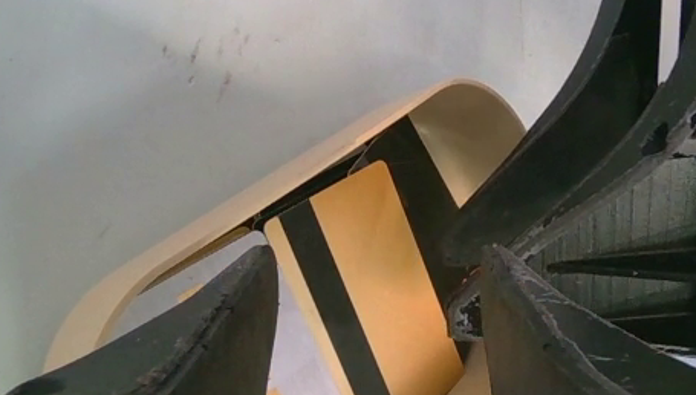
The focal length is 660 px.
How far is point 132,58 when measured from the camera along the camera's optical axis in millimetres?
203

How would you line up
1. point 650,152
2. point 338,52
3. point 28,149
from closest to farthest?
point 650,152, point 28,149, point 338,52

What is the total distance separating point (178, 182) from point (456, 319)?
9.5 centimetres

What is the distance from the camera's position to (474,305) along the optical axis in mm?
187

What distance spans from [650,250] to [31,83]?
17.6 cm

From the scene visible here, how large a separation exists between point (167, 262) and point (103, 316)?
2.1cm

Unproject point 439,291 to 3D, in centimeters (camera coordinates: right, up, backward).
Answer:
(3.3, -3.4, -23.6)

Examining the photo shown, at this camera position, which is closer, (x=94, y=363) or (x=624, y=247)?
(x=94, y=363)

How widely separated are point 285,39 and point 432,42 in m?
0.08

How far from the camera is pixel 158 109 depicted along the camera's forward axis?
206 mm

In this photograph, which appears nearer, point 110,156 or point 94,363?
point 94,363

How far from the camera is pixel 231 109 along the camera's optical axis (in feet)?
0.73

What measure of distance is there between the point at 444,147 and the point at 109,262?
126 mm

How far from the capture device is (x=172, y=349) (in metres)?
0.09

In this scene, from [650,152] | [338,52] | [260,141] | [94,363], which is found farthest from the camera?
[338,52]

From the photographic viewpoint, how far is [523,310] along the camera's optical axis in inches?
4.02

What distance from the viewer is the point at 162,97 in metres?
0.21

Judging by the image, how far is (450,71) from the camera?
0.977 feet

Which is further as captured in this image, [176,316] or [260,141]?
[260,141]

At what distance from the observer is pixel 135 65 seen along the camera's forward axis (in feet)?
0.67

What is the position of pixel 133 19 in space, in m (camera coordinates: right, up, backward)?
(-0.066, 0.055, -0.205)

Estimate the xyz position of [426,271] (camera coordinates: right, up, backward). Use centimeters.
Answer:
(2.8, -2.6, -23.3)

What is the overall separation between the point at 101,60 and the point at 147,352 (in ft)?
0.44
